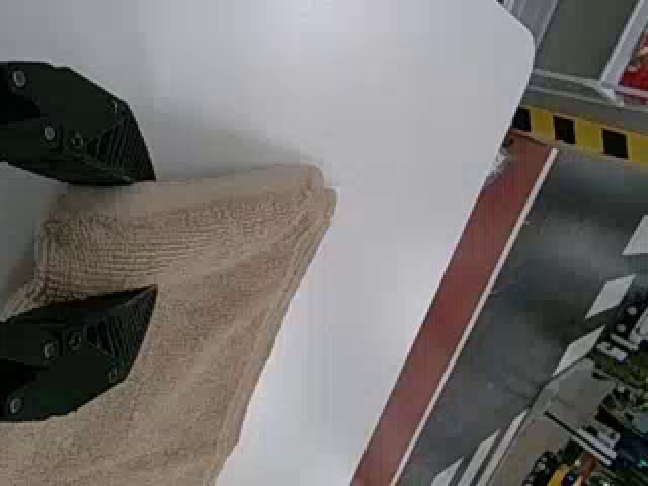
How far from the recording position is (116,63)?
0.179m

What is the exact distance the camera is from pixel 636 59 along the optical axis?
1447mm

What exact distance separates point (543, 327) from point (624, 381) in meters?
4.109

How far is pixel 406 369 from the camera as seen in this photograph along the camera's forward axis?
289.3cm

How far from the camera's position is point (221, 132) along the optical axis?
0.225m

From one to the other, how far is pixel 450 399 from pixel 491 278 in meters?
1.268

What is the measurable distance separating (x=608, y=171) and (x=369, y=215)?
420.7cm

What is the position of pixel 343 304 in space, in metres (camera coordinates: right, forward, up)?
(0.015, 0.353, -0.049)

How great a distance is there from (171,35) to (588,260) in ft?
17.133

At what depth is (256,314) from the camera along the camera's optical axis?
27.9cm

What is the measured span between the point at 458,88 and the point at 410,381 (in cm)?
289.5

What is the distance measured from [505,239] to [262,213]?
2.837 metres

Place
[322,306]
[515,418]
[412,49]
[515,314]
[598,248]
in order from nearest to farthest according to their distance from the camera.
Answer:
1. [412,49]
2. [322,306]
3. [515,314]
4. [598,248]
5. [515,418]

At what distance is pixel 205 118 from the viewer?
0.216 metres

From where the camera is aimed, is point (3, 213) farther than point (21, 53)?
Yes

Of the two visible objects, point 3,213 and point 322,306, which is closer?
point 3,213

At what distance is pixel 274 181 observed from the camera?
24.4cm

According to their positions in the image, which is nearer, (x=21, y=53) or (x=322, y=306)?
(x=21, y=53)

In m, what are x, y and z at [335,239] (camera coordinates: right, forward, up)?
(0.008, 0.311, 0.002)

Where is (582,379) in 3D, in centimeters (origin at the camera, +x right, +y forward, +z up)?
(416.5, 719.5, -220.9)

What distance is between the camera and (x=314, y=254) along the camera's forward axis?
30.3 cm

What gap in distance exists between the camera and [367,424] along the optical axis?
18.91 inches

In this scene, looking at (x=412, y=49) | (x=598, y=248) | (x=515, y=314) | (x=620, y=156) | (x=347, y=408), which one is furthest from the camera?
(x=598, y=248)
